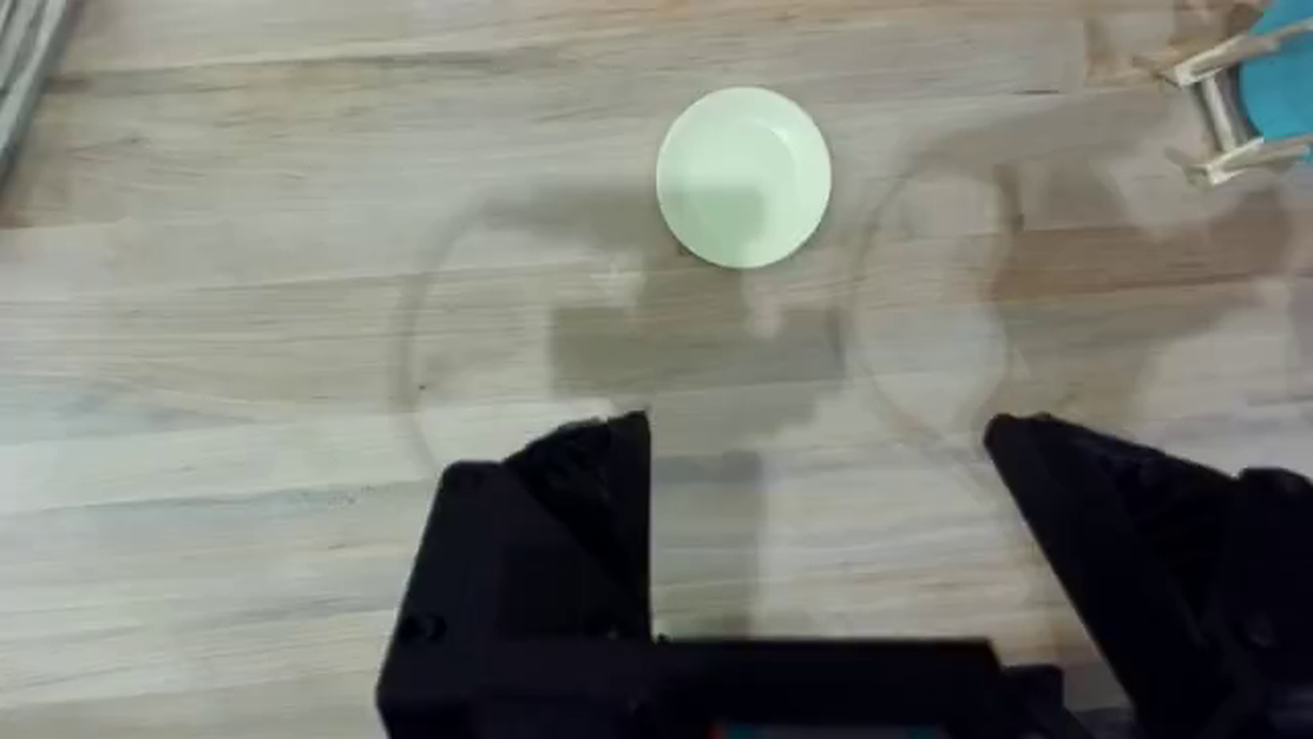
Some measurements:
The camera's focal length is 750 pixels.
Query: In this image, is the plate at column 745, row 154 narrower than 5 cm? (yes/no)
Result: No.
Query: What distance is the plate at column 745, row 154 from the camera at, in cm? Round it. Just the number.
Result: 49
